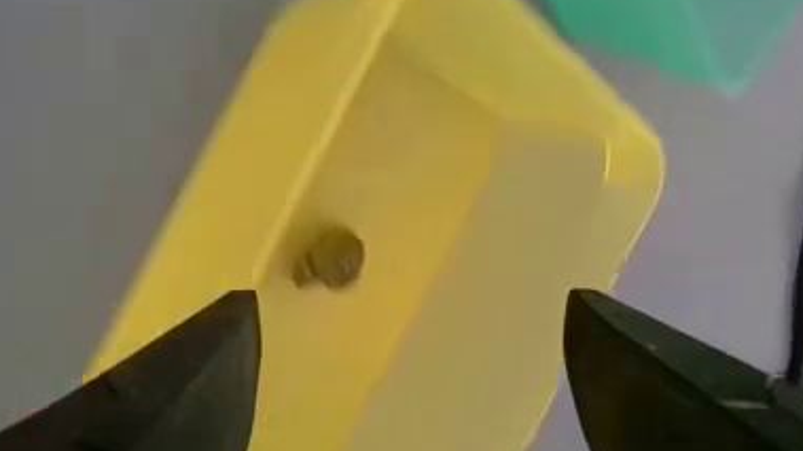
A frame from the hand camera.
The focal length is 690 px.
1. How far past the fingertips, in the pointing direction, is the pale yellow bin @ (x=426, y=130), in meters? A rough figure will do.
approx. 0.15 m
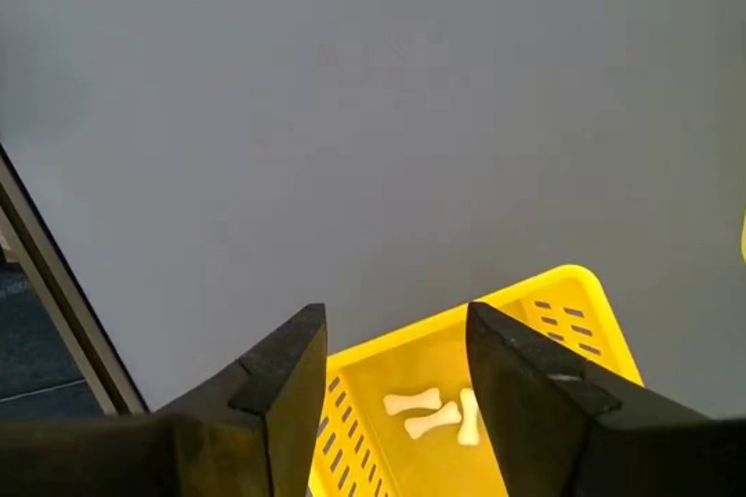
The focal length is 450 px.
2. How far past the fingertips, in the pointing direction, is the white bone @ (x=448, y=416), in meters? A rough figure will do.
approx. 0.07 m
